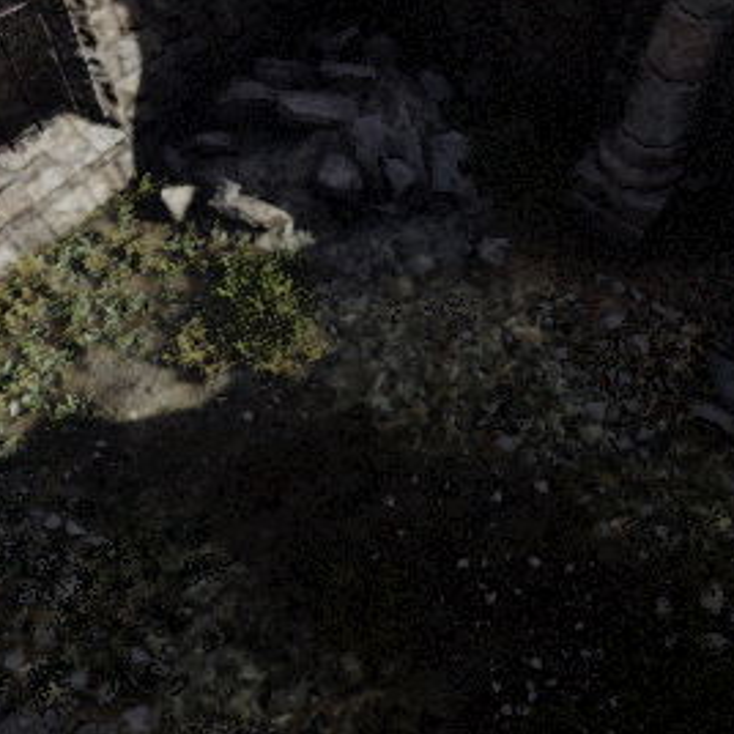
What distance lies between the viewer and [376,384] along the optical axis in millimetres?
8810

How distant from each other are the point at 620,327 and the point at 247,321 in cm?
387

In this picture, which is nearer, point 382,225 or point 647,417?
point 647,417

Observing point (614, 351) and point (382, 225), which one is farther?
point (382, 225)

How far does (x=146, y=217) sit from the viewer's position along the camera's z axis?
9828mm

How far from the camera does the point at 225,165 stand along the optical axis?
9.80 m

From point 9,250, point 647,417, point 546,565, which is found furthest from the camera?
point 9,250

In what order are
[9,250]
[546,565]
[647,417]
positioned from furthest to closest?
[9,250]
[647,417]
[546,565]

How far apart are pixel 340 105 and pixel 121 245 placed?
112 inches

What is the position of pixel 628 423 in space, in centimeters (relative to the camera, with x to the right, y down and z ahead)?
(260, 54, 849)

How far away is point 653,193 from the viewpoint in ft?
28.9

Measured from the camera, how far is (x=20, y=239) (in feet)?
30.4

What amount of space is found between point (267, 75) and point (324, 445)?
439 cm

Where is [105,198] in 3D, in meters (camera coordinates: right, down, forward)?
(-2.85, -1.87, 9.88)

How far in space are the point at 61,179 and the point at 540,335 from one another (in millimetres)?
5194

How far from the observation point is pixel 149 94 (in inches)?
374

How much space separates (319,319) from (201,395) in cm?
143

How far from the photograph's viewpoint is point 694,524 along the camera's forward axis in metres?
7.99

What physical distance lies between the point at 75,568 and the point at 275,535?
1.78 metres

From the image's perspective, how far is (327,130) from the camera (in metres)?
9.72

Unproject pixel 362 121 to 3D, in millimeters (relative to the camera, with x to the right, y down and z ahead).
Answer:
(-17, -2672, 9528)

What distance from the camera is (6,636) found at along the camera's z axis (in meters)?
7.77

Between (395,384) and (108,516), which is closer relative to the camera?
(108,516)
